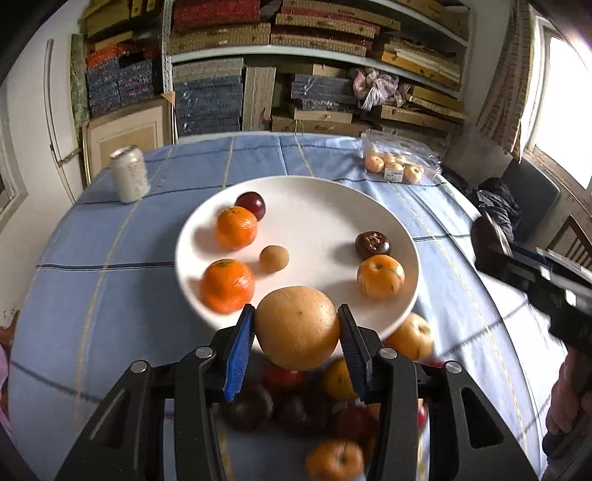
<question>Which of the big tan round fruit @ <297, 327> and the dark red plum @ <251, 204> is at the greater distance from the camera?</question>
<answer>The dark red plum</answer>
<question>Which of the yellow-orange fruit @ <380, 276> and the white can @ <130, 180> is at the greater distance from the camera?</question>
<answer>The white can</answer>
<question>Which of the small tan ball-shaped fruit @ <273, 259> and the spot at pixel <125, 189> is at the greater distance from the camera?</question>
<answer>The spot at pixel <125, 189></answer>
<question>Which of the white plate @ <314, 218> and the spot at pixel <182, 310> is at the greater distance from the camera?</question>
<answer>The white plate @ <314, 218></answer>
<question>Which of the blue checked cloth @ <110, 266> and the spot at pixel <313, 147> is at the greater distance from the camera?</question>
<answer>The spot at pixel <313, 147></answer>
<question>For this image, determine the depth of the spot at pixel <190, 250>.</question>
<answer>215mm</answer>
